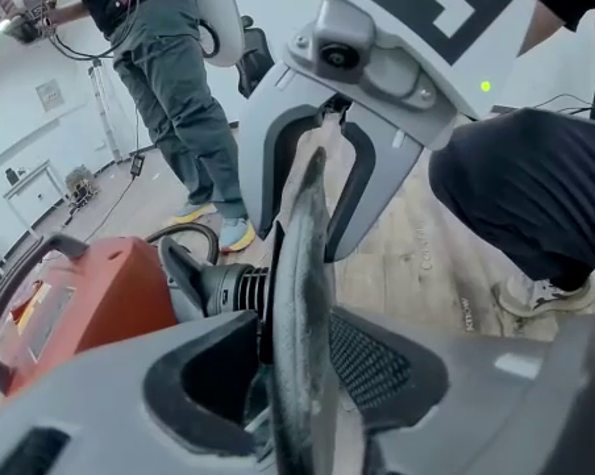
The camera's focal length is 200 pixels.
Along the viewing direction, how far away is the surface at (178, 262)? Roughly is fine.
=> around 0.12 metres
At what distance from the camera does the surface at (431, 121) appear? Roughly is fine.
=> around 0.10 metres
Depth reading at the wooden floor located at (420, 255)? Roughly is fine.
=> around 0.57 metres
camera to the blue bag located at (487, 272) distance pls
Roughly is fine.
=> can't see any blue bag
